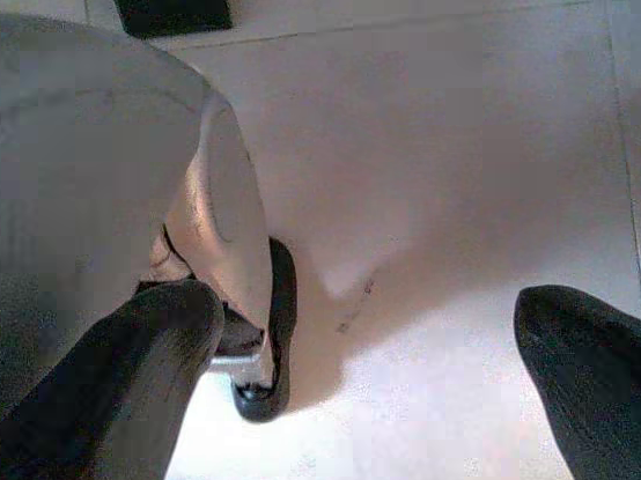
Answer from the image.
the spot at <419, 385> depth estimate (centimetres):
50
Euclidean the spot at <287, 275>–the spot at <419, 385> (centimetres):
19
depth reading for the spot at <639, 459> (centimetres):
6
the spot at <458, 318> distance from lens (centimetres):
51
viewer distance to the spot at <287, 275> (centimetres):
48
